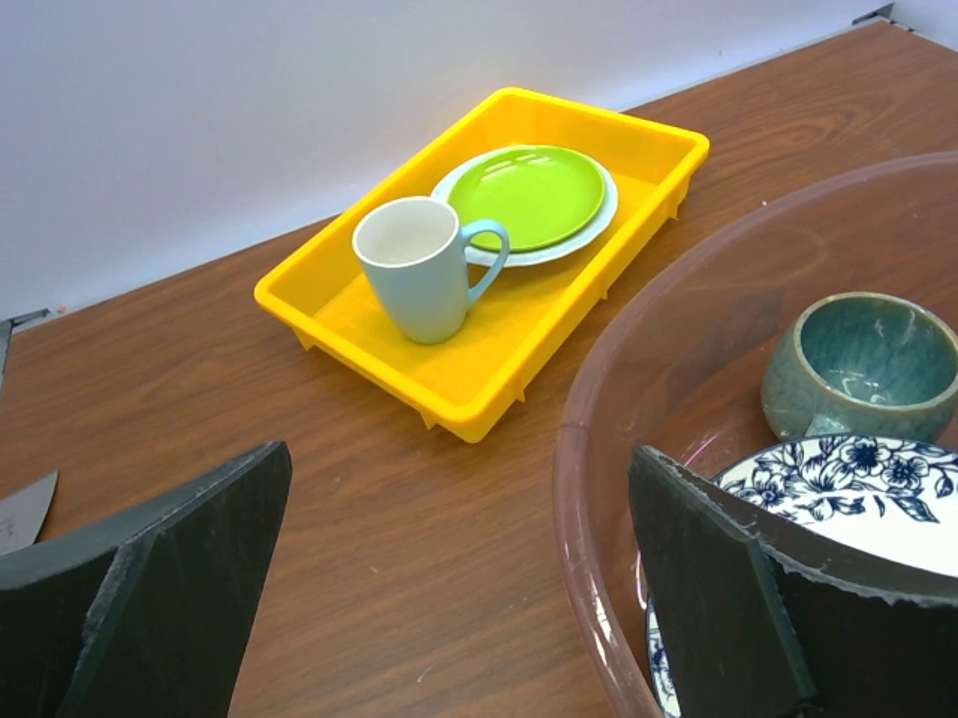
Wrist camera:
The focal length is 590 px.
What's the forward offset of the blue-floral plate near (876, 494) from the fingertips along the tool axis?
0.069 m
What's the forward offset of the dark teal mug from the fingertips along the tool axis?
0.187 m
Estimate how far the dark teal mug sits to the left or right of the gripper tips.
right: 0.273 m
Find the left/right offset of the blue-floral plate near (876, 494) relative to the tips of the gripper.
right: 0.213 m
